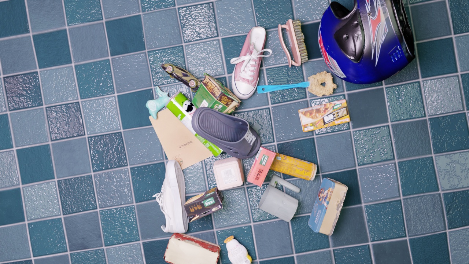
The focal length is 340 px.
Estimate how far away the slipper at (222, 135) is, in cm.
101.0
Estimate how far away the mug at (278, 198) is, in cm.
108.1
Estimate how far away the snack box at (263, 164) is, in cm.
105.1
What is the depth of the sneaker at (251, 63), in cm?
106.8
